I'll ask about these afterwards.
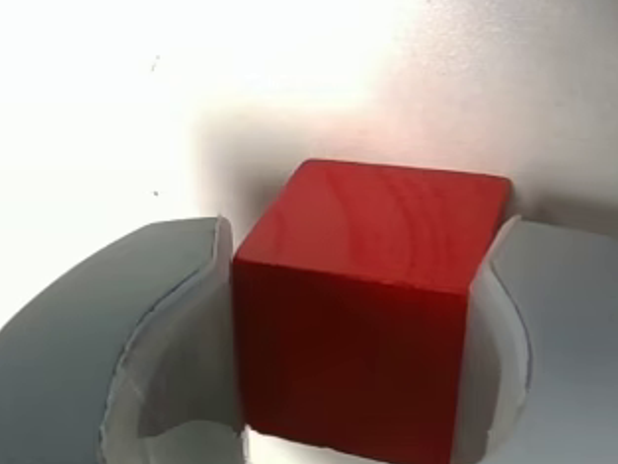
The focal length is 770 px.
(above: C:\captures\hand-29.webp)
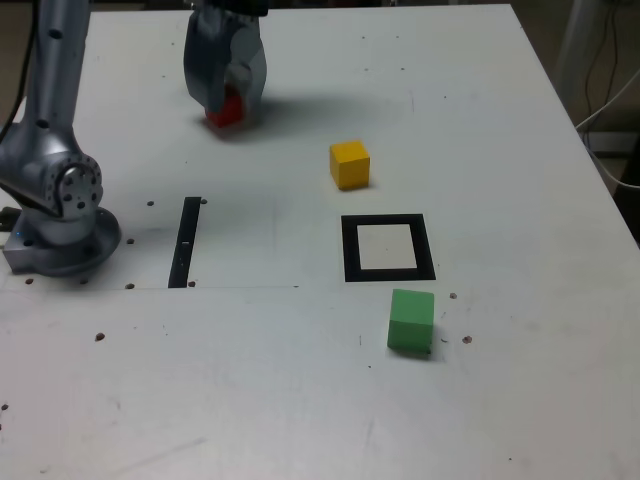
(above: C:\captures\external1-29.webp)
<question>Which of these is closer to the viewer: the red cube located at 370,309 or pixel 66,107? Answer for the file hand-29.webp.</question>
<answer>The red cube located at 370,309.</answer>
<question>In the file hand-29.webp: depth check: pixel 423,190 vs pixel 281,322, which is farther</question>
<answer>Pixel 423,190.</answer>
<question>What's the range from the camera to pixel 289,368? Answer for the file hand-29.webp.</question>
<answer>Around 12.3 centimetres.</answer>
